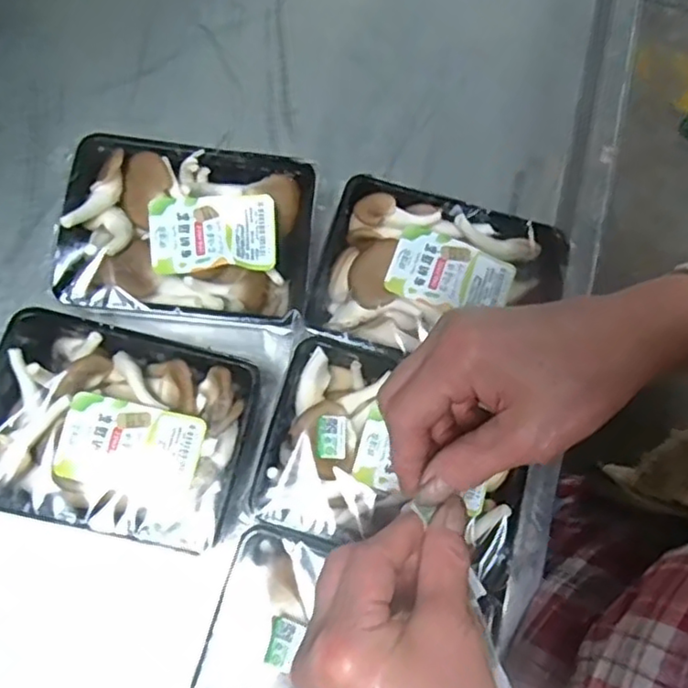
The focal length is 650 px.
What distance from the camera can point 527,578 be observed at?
40.7 centimetres

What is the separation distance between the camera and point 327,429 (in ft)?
1.312

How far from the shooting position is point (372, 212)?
44.6 cm

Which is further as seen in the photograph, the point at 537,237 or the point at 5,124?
the point at 5,124

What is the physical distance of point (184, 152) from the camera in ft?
1.449

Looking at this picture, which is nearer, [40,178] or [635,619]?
[635,619]

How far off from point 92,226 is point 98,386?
0.109 metres

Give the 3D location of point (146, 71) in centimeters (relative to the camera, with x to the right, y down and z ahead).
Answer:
(-15.9, -21.9, 52.3)

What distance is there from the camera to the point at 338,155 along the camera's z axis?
0.519 metres

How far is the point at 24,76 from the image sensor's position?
513 mm

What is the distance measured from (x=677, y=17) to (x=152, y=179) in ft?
5.108

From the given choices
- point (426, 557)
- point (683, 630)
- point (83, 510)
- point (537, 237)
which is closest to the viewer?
point (683, 630)

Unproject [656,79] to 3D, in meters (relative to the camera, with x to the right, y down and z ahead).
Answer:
(0.685, -0.580, 1.426)

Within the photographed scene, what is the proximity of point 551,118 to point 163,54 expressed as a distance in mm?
320

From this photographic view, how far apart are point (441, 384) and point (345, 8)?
40.7cm

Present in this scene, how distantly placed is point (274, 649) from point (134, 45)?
0.464 meters

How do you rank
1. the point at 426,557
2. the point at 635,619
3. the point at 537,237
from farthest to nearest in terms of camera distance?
the point at 537,237 → the point at 426,557 → the point at 635,619

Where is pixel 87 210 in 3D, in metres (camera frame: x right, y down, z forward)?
(-0.169, -0.087, 0.427)

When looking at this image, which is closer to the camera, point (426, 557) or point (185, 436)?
point (426, 557)

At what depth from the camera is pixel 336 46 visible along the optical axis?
539 mm

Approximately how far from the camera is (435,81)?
1.755ft

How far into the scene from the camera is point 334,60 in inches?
21.14

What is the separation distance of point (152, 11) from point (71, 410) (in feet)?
1.142
